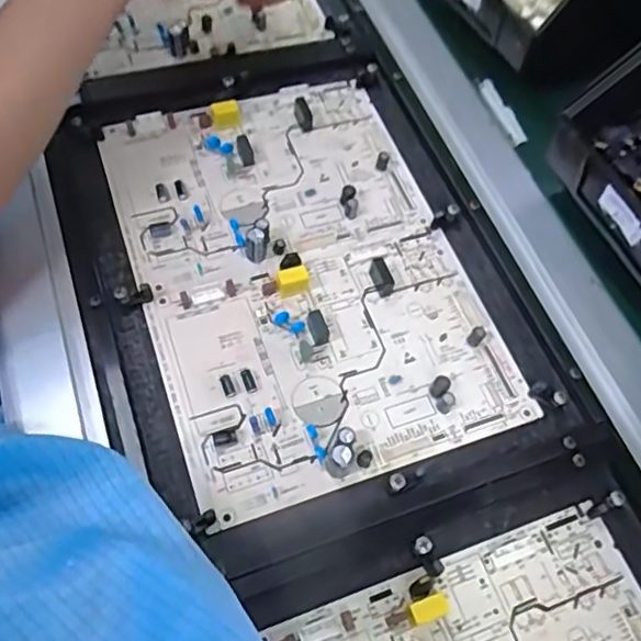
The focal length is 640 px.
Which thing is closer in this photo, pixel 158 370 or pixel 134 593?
pixel 134 593

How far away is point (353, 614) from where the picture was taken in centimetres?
31.3

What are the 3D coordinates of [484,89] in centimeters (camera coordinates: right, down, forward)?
(12.4, -17.4, 48.5)

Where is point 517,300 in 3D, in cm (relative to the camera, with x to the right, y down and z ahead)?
(12.5, -1.3, 40.9)

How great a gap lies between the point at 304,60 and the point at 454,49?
0.382 ft

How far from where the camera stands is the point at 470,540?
0.335 metres

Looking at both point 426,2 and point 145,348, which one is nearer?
point 145,348

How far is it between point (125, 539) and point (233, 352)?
0.134m

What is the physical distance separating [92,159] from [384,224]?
0.204m

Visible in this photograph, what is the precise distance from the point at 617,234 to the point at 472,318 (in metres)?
0.098

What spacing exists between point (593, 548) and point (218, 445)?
0.206 metres

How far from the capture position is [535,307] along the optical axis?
1.336 ft

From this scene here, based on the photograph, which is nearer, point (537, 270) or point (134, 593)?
point (134, 593)

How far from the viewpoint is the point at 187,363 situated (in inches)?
14.54

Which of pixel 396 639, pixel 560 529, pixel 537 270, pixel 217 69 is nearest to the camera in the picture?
pixel 396 639

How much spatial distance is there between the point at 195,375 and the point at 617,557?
0.811 ft

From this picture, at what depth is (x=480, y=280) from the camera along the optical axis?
1.361 feet

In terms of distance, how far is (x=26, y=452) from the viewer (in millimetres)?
270

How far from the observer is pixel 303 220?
0.427 m

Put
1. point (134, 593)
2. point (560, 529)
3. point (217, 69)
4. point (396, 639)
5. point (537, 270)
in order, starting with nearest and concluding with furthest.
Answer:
point (134, 593) → point (396, 639) → point (560, 529) → point (537, 270) → point (217, 69)

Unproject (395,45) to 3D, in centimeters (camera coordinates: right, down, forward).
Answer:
(5.8, -21.2, 49.7)

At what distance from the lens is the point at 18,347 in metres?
0.369

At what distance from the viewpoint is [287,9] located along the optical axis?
0.519 metres
